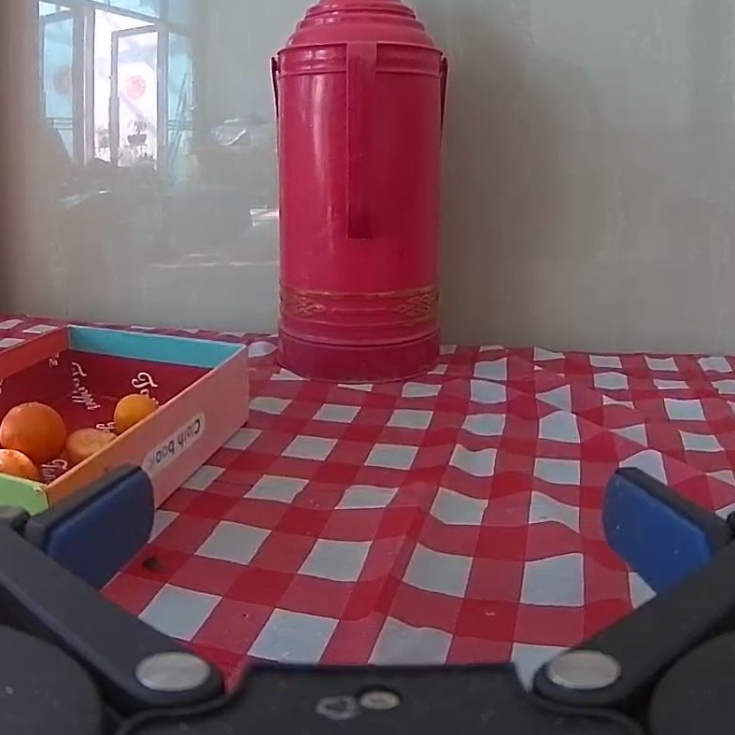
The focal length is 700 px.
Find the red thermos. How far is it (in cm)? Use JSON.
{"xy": [359, 179], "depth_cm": 54.3}
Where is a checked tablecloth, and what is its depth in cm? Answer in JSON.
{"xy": [492, 478], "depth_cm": 41.7}
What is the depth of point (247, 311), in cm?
77.8
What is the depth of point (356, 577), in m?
0.320
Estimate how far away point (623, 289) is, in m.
0.686
